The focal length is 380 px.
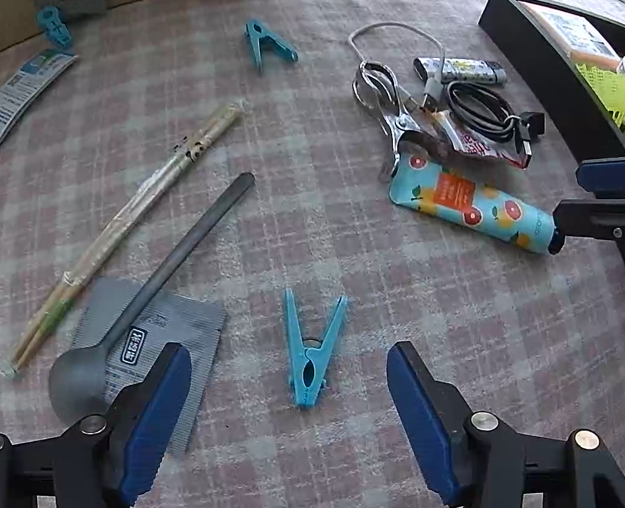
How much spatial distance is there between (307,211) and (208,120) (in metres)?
0.083

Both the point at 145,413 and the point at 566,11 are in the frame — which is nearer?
the point at 145,413

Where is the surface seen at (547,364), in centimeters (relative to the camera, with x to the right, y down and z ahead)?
(13.7, 6.4, 17.8)

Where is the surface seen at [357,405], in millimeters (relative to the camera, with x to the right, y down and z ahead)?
(22, 71, 164)

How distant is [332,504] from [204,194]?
17.1 centimetres

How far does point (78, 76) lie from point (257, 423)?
0.270m

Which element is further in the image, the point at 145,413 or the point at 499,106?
the point at 499,106

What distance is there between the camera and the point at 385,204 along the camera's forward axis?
20.3cm

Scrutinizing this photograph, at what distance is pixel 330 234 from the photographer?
19.3cm

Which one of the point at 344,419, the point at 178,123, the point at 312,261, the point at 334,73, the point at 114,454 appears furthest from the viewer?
the point at 334,73

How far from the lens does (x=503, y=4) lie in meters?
0.244

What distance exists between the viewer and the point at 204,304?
0.172m

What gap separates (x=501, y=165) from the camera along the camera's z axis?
0.731 ft

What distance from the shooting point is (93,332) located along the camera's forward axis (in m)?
0.156

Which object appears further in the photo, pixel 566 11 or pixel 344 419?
pixel 566 11

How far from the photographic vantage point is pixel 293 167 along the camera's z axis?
20.5 centimetres

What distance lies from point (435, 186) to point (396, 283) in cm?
6.2

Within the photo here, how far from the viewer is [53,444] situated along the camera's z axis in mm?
60

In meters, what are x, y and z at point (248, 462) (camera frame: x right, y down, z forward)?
(-0.028, 0.095, 0.150)

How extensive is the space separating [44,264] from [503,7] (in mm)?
400

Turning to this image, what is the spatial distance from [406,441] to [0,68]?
427 millimetres

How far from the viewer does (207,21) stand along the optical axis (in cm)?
25.0

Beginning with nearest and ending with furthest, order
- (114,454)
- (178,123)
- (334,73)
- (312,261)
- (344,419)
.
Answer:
(114,454) → (344,419) → (312,261) → (178,123) → (334,73)
